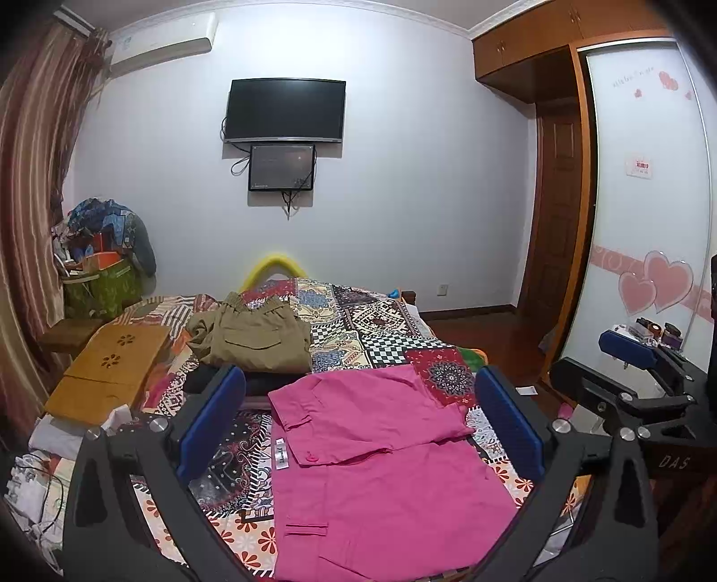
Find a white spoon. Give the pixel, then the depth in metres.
I don't see a white spoon.
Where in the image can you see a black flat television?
x=285, y=110
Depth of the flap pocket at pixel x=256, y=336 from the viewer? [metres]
0.53 m
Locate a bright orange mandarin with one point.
The camera can't see the bright orange mandarin from here.
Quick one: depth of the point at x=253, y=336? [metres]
0.53 m
